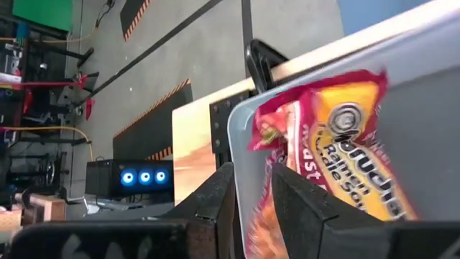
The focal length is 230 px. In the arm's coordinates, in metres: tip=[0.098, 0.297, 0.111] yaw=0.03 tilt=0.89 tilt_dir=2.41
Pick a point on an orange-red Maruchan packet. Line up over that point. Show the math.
Orange-red Maruchan packet: at (338, 150)
Spot straight below the gripper: (337, 175)
Offset right in the picture ≈ 0.020 m
Offset up in the picture ≈ 0.013 m
Picture right, in the arm's axes = (cos(yaw), sin(yaw)) = (cos(0.03), sin(0.03)) = (1.000, 0.030)
Picture up, in the arm's axes = (-sin(yaw), cos(yaw)) = (-0.030, 1.000)
Move = offset right · picture right + offset up · picture up = 0.020 · (1.000, 0.030) + 0.013 · (-0.030, 1.000) = (0.020, 0.014) m
New position = tip + move = (0.098, 0.297) + (0.020, 0.014) = (0.118, 0.311) m
Distance to move = √(0.020² + 0.014²) = 0.024 m
Already lined up (within 0.02 m)? 0.024 ≥ 0.02, so no
